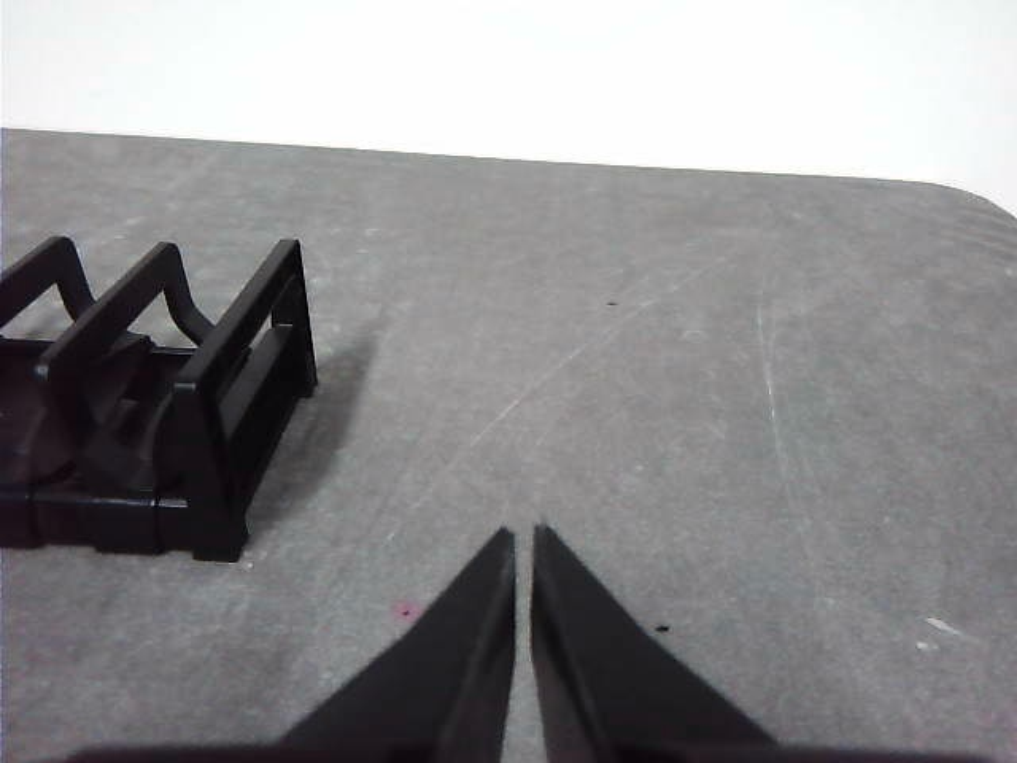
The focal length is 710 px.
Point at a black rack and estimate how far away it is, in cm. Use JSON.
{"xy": [139, 444], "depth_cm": 28.3}
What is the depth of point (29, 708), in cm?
21.5
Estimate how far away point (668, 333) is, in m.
0.430
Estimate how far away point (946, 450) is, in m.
0.347
